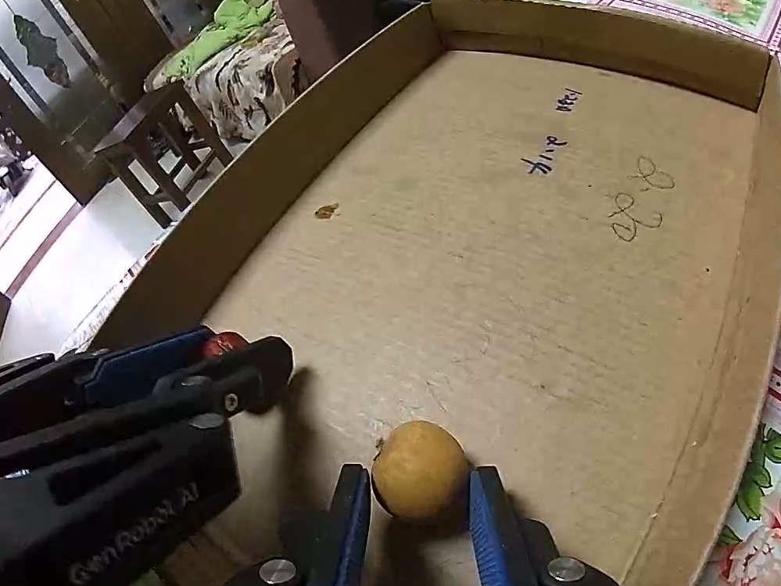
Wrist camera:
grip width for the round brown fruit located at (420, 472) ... 25 millimeters
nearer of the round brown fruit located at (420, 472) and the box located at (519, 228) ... The round brown fruit
